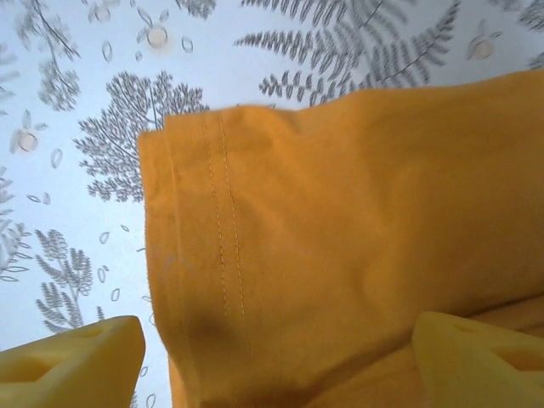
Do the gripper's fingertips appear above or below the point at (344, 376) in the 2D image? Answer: above
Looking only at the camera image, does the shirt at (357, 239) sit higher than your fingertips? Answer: yes
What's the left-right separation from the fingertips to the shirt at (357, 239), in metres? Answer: right by 0.031 m
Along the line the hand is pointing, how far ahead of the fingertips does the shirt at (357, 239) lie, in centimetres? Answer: approximately 4.1 cm
